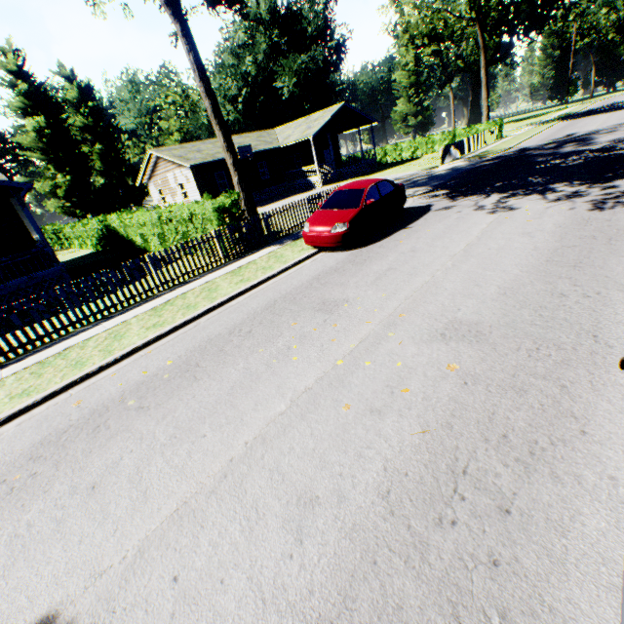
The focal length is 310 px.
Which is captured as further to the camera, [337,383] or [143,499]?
[337,383]

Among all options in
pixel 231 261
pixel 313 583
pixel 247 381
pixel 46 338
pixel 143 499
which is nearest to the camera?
pixel 313 583

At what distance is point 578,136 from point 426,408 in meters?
26.7

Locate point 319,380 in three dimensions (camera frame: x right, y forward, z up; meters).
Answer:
(0.11, 4.49, -0.99)

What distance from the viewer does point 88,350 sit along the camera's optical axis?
722cm

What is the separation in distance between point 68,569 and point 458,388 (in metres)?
4.38

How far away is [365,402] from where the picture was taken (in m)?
3.92

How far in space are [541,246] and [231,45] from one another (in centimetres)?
5630

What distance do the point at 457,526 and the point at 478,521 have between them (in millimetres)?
168

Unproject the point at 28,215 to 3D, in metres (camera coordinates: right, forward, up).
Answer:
(-12.21, 13.45, 4.14)

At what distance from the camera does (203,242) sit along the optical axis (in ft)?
36.8

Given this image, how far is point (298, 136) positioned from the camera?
29703 millimetres

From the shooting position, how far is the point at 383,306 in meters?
6.03

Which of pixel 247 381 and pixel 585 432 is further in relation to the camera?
pixel 247 381

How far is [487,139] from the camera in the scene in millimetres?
29594

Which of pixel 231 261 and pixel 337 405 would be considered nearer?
pixel 337 405

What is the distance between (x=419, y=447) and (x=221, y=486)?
2.12 m

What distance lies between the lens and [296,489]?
3.08 m

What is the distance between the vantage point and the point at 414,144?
3678 centimetres

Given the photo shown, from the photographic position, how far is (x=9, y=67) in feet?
133

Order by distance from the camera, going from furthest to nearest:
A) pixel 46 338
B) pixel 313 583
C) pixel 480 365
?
pixel 46 338, pixel 480 365, pixel 313 583

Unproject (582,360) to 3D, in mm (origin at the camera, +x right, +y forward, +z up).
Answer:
(3227, 3721, -576)

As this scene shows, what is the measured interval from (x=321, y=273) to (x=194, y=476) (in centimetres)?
603
